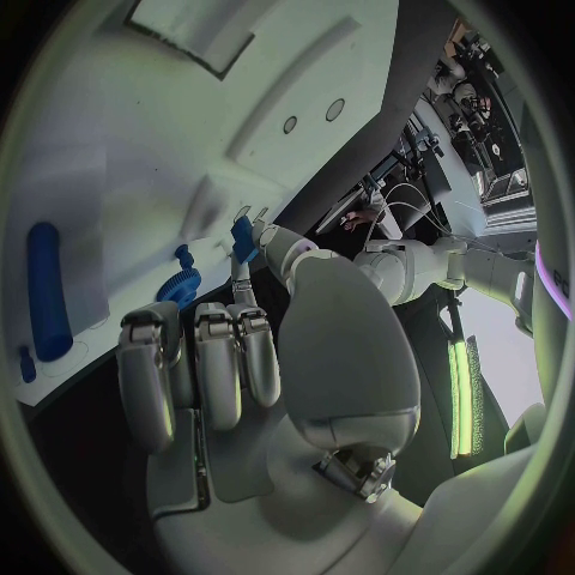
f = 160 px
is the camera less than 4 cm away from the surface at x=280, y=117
no
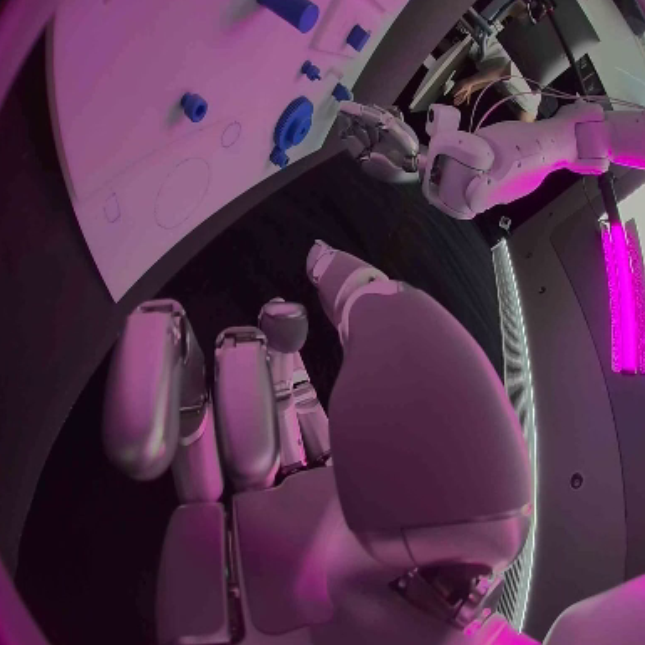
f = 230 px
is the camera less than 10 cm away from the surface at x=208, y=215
no
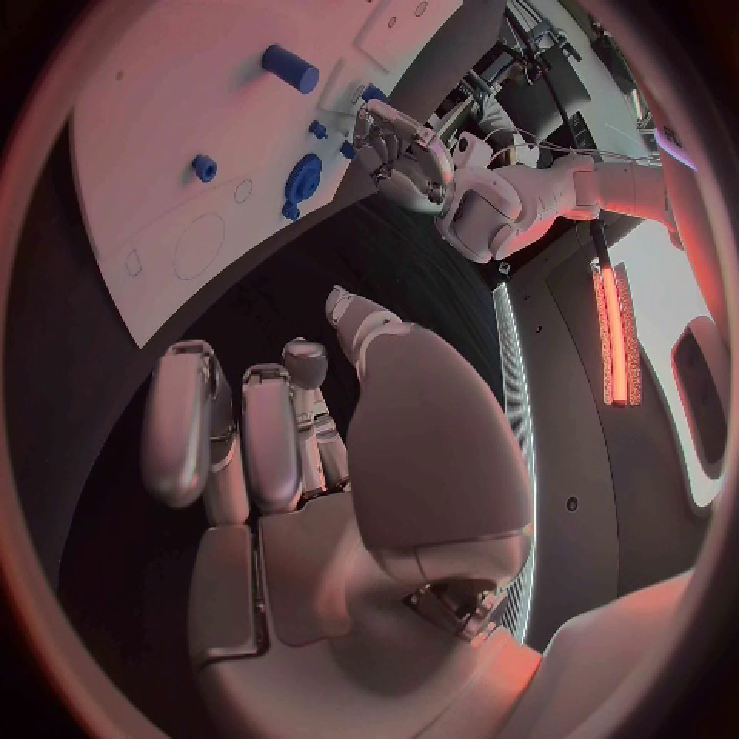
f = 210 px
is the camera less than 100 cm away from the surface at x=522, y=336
no
